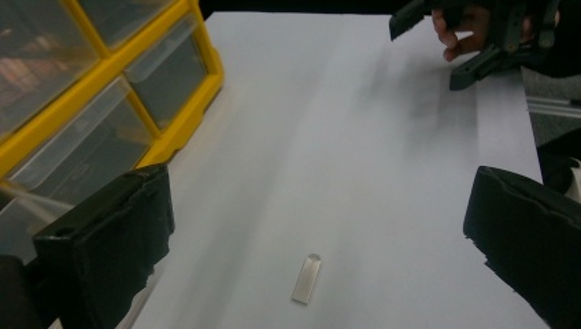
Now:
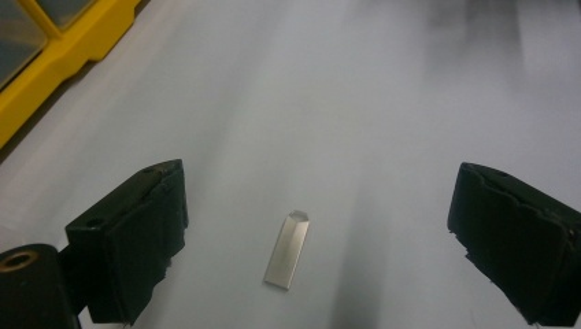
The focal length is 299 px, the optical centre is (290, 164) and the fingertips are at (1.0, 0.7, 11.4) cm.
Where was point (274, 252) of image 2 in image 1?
[298, 280]
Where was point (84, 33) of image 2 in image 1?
[174, 133]
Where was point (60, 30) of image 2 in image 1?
[161, 132]
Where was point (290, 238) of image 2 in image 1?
[309, 271]
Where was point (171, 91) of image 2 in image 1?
[229, 169]
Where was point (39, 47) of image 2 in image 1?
[148, 145]
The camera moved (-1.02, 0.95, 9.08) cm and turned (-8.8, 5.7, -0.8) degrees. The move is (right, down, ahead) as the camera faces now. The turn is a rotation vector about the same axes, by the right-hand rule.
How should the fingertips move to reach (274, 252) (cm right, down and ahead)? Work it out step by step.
Same point in image 1: (298, 280)
Lens distortion: small
With the camera's turn undone = (298, 280) rotated by (8.8, -5.7, 0.8) degrees = (267, 230)
Parallax in y = 230 - 252 = -22 px
Pixels from centre = 230 - 164 = 66 px
Depth = (focal length * move down - pixels from centre * move ahead) / parallax = (299 * 0.95 - 66 * 9.08) / (-22) = (284.05 - 599.28) / (-22) = -315.23 / (-22) = 14.3 cm
Right of the camera = (x - centre x) * depth / focal length = (274 - 290) * 14.3 / 299 = -0.8 cm
Down from the camera = (y - centre y) * depth / focal length = (252 - 164) * 14.3 / 299 = 4.2 cm
Offset = (right, down, depth) - fingertips = (-0.8, 4.2, 14.3) - (1.0, 0.7, 11.4) = (-1.8, 3.5, 2.9) cm
Between the fingers? no
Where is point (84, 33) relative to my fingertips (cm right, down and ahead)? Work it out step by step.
Same point in image 1: (174, 133)
Lens distortion: small
With the camera's turn undone = (174, 133) rotated by (8.8, -5.7, 0.8) degrees = (135, 81)
Parallax in x = 135 - 84 = 51 px
Pixels from centre = 135 - 290 = -155 px
Depth = (focal length * move right - pixels from centre * move ahead) / parallax = (299 * (-1.02) - (-155) * 9.08) / 51 = (-304.98 - (-1407.4)) / 51 = 1102.42 / 51 = 21.6 cm
Right of the camera ~ -15.1 cm
Down from the camera ~ -9.6 cm
Offset = (right, down, depth) - fingertips = (-15.1, -9.6, 21.6) - (1.0, 0.7, 11.4) = (-16.1, -10.3, 10.2) cm
Between the fingers? no
